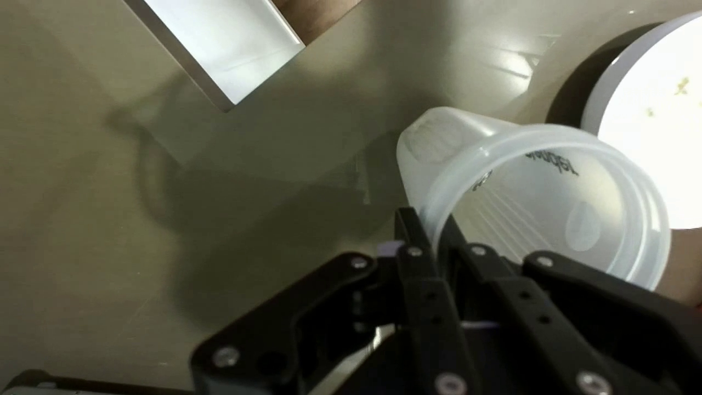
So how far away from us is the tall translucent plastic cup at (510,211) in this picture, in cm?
23.3 centimeters
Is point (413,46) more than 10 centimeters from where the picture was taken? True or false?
True
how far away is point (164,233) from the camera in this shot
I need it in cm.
39.5 centimeters
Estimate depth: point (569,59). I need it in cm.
33.2 centimeters
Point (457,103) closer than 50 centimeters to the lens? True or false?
True
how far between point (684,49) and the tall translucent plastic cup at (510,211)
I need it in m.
0.174 meters
